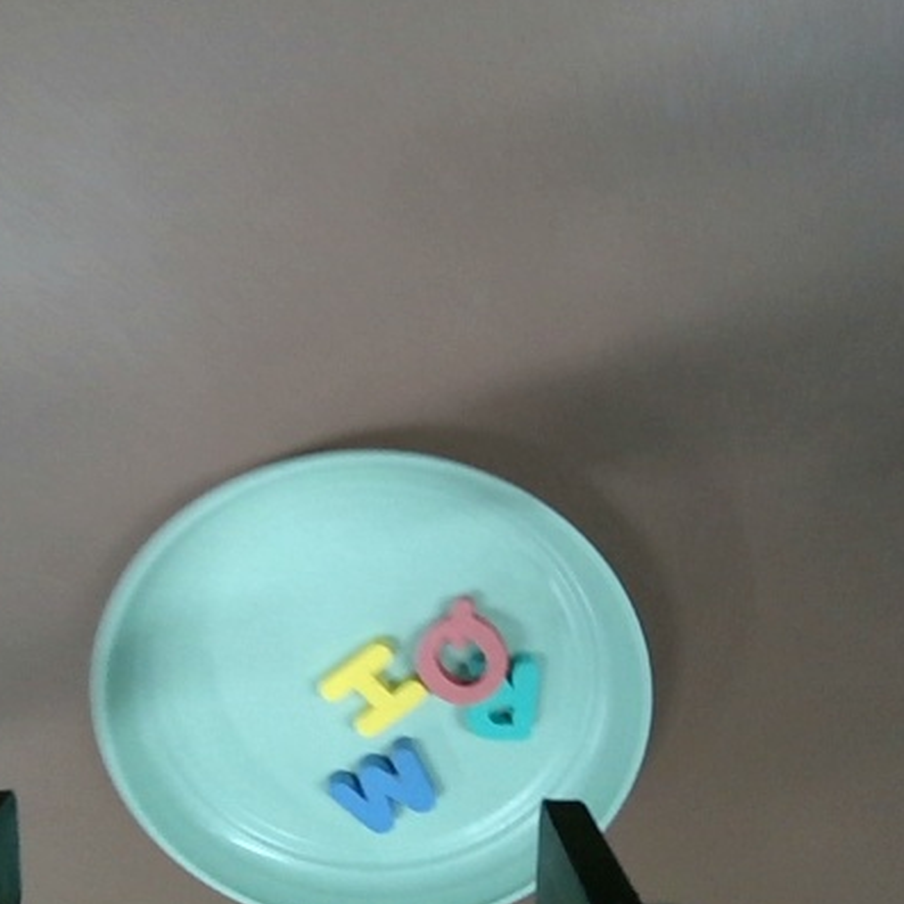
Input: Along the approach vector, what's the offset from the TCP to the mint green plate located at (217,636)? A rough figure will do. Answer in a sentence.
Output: Looking down the gripper's axis, the fingertips are behind the mint green plate located at (217,636) by 17 cm.
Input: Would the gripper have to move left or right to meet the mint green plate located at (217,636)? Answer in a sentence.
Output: With the gripper as reference, the mint green plate located at (217,636) sits to the left.
